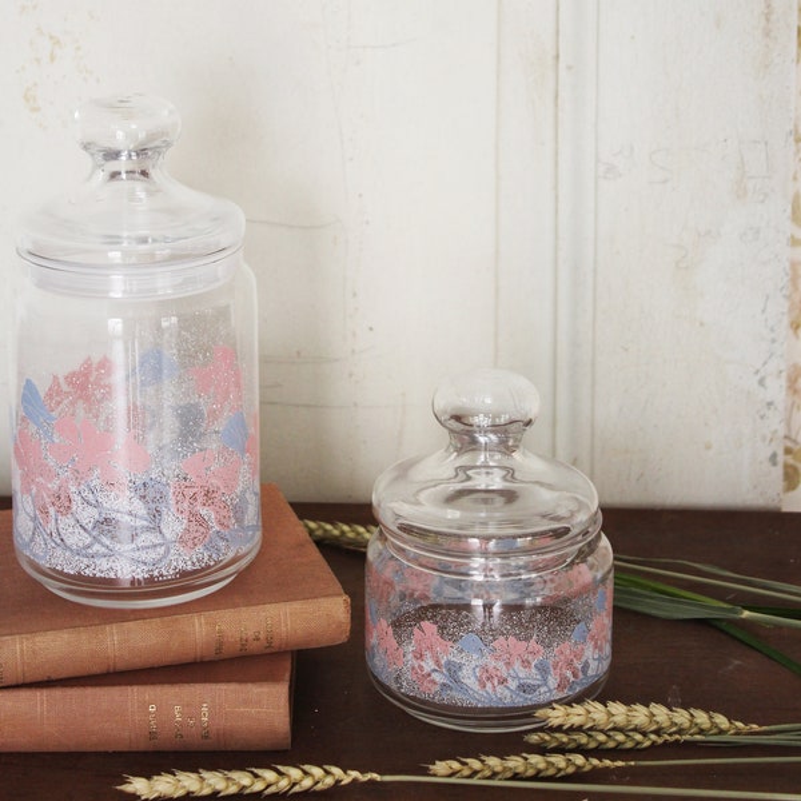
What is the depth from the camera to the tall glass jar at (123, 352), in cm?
88.1
